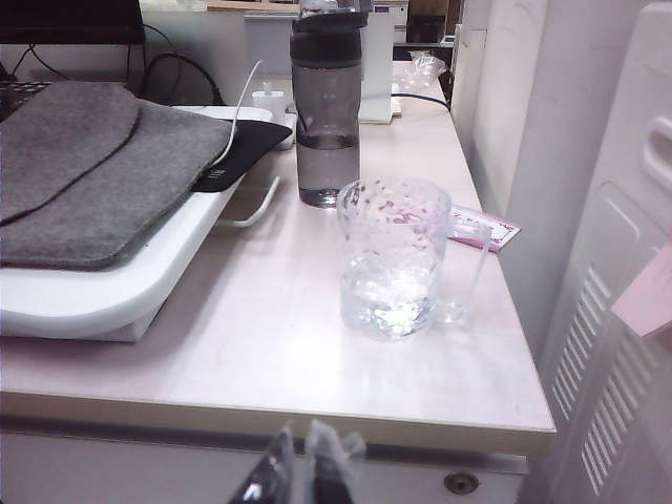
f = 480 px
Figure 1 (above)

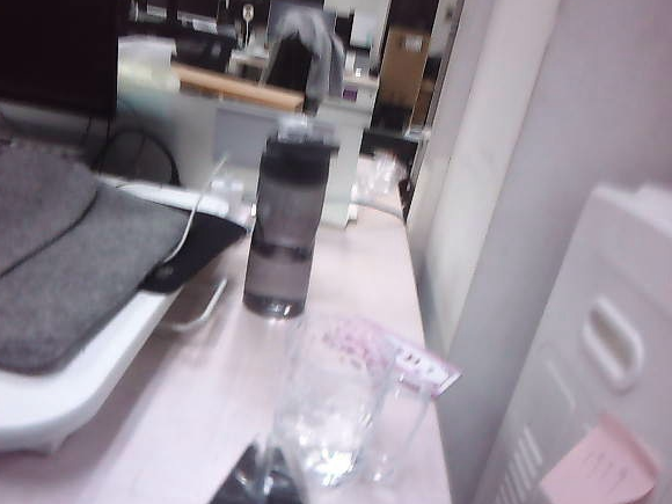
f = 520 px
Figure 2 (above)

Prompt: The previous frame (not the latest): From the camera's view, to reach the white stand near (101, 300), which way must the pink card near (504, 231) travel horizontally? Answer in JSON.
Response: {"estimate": "left"}

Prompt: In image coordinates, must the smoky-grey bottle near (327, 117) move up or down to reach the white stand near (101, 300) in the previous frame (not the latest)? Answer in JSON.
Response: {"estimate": "down"}

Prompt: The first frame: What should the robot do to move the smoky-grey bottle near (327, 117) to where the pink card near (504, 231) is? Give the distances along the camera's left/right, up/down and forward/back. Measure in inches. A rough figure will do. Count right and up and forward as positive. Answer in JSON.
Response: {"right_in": 7, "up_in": -5, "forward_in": 0}

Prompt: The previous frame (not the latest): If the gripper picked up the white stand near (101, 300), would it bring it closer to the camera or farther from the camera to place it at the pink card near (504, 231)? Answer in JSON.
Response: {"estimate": "farther"}

